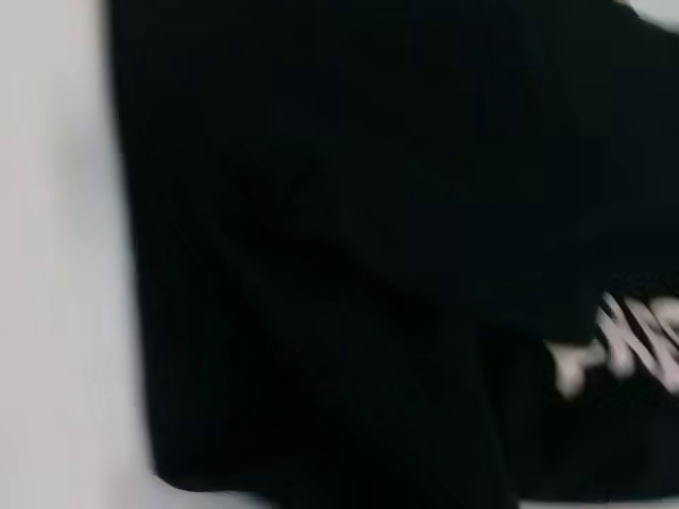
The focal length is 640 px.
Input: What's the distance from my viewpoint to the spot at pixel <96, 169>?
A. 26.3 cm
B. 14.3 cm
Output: A. 26.3 cm
